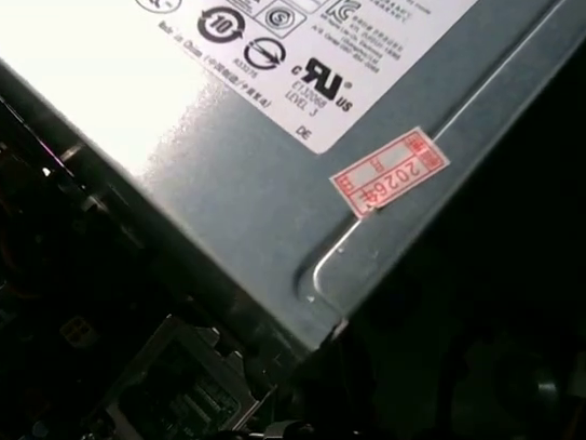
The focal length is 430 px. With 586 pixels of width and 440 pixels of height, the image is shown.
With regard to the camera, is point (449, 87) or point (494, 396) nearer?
point (449, 87)

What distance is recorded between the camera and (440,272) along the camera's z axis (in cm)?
20.9

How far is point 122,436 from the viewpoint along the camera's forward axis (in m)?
0.166

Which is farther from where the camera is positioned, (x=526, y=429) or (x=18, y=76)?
(x=526, y=429)

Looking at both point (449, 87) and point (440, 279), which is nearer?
point (449, 87)

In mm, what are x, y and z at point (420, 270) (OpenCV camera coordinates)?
(63, 25, 209)

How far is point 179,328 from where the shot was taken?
18.4cm

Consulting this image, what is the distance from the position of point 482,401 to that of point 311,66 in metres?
0.182

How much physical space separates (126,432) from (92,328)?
0.147ft

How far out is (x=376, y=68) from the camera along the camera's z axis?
6.2 centimetres

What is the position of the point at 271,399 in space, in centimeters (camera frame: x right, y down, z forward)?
(-0.9, 7.4, 17.3)

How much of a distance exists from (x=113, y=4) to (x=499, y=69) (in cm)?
5.8

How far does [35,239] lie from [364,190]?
185 mm

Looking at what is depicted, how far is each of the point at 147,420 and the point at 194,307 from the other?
4.9 cm

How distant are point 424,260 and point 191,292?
113 millimetres

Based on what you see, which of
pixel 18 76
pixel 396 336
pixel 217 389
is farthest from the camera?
pixel 396 336

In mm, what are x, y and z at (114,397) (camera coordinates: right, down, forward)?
(-73, 73, 172)

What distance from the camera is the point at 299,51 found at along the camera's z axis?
6.3 cm

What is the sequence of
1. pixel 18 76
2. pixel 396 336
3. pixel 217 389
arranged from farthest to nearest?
pixel 396 336 > pixel 217 389 > pixel 18 76

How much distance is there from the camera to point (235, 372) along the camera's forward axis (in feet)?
0.583

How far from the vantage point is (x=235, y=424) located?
171 mm

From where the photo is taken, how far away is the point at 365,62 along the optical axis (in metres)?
0.062

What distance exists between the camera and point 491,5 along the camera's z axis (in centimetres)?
6.8
